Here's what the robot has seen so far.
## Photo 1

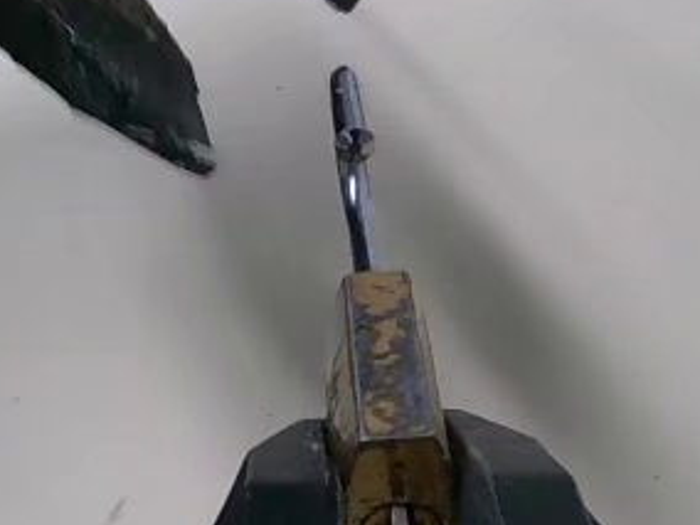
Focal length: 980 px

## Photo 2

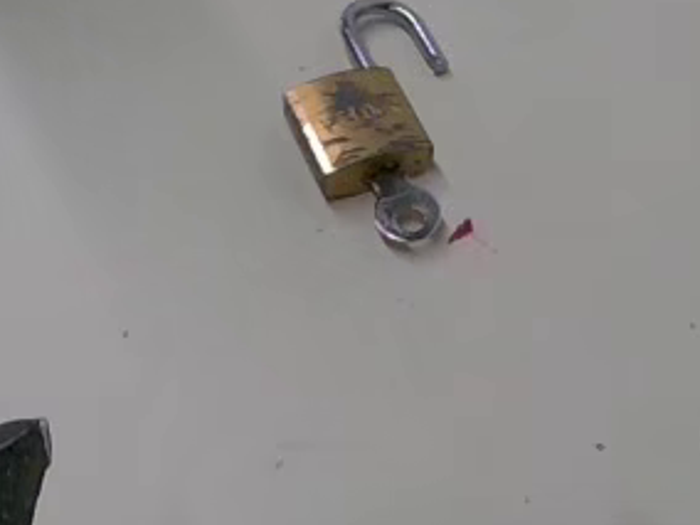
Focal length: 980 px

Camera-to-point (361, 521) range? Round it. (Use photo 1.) about 9 cm
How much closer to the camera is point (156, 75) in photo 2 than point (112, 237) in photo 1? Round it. 6 cm
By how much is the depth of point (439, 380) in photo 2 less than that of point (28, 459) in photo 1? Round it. 5 cm
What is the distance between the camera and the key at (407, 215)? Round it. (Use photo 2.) about 19 cm
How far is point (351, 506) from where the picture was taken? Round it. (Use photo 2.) about 16 cm
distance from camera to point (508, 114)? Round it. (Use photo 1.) about 27 cm
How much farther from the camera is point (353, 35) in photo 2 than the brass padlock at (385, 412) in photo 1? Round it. 12 cm
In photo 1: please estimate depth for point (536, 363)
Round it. about 21 cm
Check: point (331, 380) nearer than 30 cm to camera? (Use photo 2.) yes
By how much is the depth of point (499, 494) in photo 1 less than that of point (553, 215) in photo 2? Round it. 12 cm
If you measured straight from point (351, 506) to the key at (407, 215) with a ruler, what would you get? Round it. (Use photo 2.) about 6 cm
